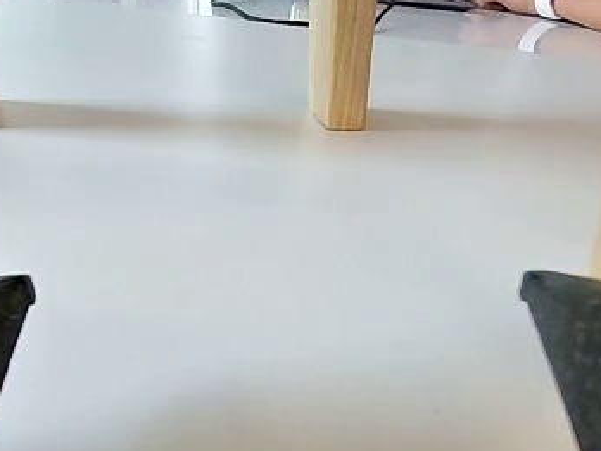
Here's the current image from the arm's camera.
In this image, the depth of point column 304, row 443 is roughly 0.105 m.
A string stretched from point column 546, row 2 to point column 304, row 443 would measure 0.834 m.
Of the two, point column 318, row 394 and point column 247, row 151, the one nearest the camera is point column 318, row 394.
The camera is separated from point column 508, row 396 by 0.123 m.
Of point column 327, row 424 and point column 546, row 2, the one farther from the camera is point column 546, row 2.
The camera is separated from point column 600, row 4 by 0.723 m.
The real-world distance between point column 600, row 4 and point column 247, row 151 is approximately 0.694 m.
